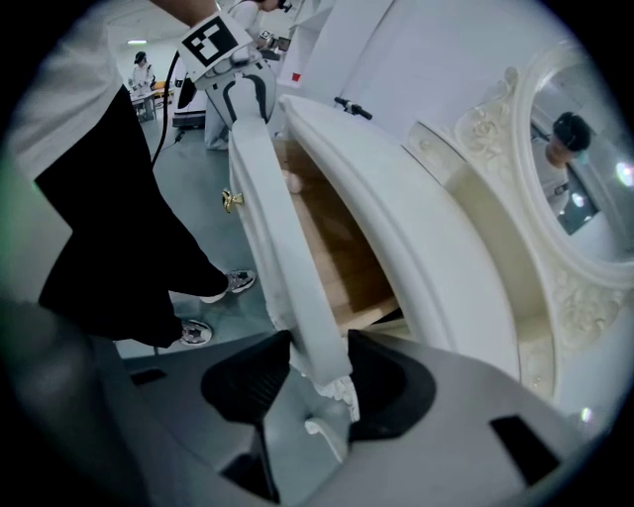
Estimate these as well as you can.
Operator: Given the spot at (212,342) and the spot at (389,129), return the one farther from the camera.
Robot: The spot at (212,342).
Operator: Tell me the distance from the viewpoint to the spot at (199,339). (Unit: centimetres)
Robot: 52.4 cm.
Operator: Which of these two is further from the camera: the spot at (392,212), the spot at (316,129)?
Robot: The spot at (316,129).
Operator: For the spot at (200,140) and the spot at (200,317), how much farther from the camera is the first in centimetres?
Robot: 56.4 cm.
